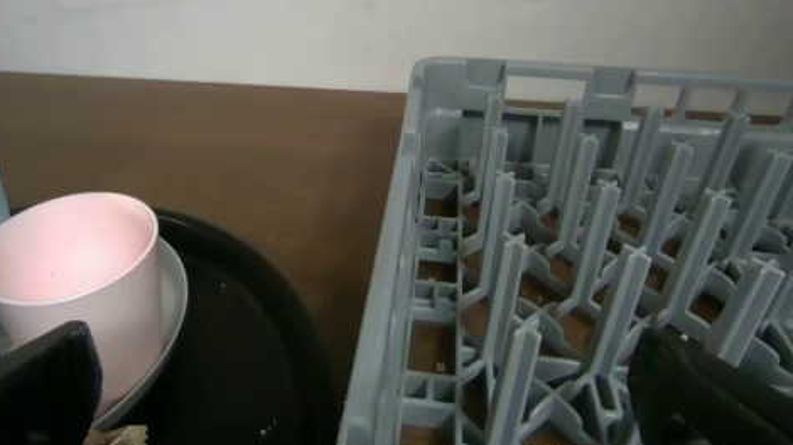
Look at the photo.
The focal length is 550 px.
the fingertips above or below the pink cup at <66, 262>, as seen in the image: below
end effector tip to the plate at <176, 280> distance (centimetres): 24.7
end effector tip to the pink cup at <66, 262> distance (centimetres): 23.3
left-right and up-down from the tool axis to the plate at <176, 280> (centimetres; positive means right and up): -10.5, -12.7
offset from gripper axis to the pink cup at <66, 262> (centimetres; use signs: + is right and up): -14.7, -9.3
